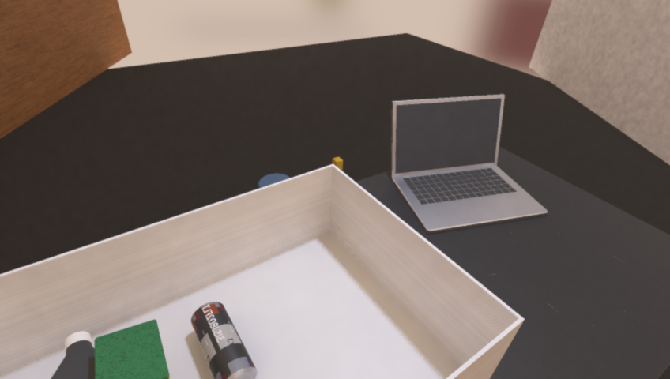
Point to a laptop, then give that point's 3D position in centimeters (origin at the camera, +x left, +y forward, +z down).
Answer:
(454,163), at (-32.4, 97.8, -7.0)

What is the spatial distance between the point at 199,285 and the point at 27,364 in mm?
251

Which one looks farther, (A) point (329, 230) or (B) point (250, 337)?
(A) point (329, 230)

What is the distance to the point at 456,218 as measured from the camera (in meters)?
0.82

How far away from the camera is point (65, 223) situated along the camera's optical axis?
202.3 cm

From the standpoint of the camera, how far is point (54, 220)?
80.31 inches

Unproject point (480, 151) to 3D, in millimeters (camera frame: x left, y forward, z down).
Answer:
(-398, 987, -105)

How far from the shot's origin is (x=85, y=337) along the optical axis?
1.656ft

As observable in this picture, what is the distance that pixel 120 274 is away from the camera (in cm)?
54.0

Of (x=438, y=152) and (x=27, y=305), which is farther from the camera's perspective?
(x=438, y=152)

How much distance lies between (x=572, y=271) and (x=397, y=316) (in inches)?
15.11

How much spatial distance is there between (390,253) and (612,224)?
1.970 ft

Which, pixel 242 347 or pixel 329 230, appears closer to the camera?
pixel 242 347

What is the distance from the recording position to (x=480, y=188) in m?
0.92

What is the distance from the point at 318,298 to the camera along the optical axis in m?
0.64

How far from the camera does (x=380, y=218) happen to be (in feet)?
1.98

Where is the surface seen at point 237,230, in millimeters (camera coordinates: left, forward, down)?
(169, 628, 71)

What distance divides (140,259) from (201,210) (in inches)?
4.51
